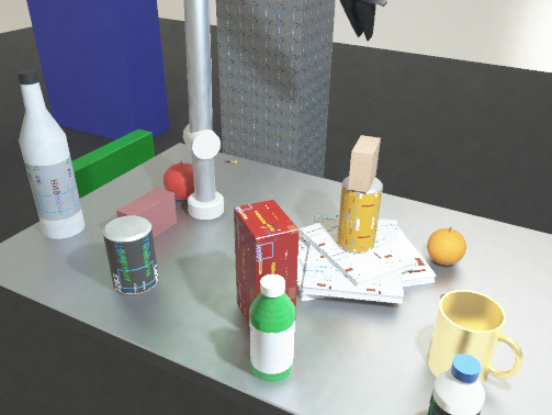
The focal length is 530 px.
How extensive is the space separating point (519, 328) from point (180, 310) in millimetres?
526

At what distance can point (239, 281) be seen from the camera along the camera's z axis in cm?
79.5

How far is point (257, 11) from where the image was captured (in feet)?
6.610

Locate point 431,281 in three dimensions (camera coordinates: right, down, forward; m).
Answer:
(0.267, 0.127, 0.891)

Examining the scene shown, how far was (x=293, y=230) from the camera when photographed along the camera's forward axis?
69.8 centimetres

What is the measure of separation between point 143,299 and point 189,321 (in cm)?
9.6

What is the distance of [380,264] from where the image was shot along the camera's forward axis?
86.6 cm

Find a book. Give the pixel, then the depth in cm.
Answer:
[362, 264], 86.5 cm

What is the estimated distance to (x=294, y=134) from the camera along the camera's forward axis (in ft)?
7.132

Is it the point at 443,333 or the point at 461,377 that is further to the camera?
the point at 443,333

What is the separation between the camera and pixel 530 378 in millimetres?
708

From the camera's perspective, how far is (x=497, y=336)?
65.6 cm

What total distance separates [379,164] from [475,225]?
72.04 inches

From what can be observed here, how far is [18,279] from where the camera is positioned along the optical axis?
887 millimetres

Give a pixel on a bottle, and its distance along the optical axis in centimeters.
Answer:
(48, 164), 92.1 centimeters

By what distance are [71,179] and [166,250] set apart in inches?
8.43

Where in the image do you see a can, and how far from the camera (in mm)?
[131,254], 812 mm

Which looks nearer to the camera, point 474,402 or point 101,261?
point 474,402

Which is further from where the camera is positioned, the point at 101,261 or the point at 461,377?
the point at 101,261

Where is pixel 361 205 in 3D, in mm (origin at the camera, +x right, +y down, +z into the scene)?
(137, -2, 841)
